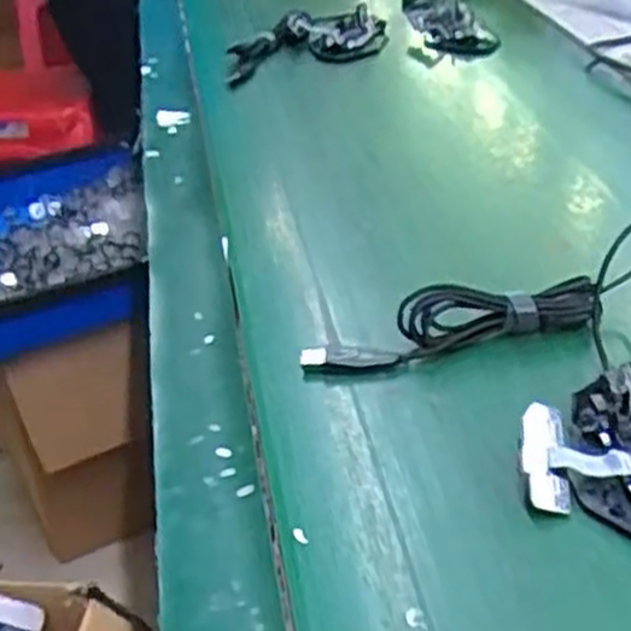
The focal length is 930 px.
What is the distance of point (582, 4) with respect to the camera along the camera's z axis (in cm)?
101.2

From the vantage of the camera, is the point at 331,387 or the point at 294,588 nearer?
the point at 294,588

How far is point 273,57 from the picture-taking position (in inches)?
37.75

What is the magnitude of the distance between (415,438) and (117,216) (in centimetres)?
100.9

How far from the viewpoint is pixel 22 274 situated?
1265 mm

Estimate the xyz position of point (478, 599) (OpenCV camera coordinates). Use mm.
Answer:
(66, 114, 368)

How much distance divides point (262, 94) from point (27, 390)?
1.823ft

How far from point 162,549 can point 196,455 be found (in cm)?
6.1

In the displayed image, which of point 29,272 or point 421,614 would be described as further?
point 29,272

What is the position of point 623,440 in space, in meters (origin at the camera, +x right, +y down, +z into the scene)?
(0.141, 0.058, 0.420)

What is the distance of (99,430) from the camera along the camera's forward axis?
1.220 meters

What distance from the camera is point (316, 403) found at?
0.482m

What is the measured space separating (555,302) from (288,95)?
44.2 cm

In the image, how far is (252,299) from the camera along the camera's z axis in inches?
22.55

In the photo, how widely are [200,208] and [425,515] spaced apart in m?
0.349

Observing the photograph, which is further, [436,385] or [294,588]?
[436,385]

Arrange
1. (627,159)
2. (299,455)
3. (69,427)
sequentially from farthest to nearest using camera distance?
(69,427), (627,159), (299,455)

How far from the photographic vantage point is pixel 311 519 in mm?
414

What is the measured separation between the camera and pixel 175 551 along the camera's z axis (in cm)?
40.0

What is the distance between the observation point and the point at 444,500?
16.31 inches

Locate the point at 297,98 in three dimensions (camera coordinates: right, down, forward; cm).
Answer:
(-1.6, -19.9, 86.1)

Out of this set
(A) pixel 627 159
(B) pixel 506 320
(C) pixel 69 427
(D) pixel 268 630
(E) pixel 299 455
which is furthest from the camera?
(C) pixel 69 427

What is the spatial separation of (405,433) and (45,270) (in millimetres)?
905
